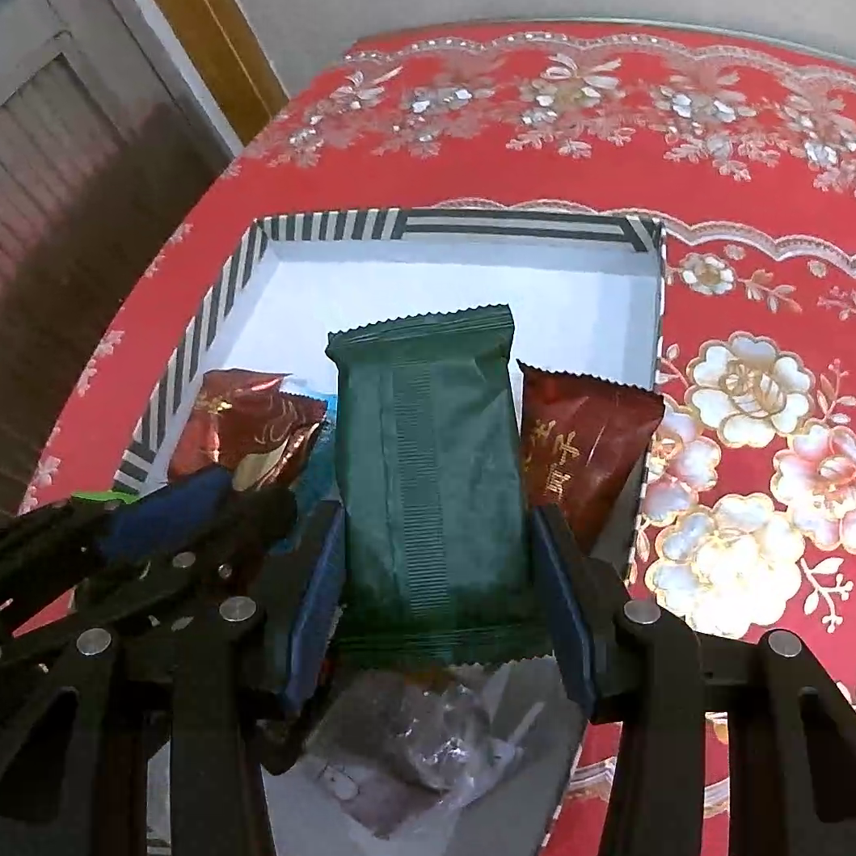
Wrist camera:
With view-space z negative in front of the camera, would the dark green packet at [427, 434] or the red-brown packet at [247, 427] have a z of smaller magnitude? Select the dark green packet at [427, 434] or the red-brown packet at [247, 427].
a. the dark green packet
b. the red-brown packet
a. the dark green packet

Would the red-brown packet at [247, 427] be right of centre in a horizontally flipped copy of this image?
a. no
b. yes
b. yes

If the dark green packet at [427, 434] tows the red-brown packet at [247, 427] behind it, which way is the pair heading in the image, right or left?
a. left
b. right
b. right

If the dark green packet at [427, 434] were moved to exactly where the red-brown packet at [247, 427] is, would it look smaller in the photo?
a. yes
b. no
a. yes

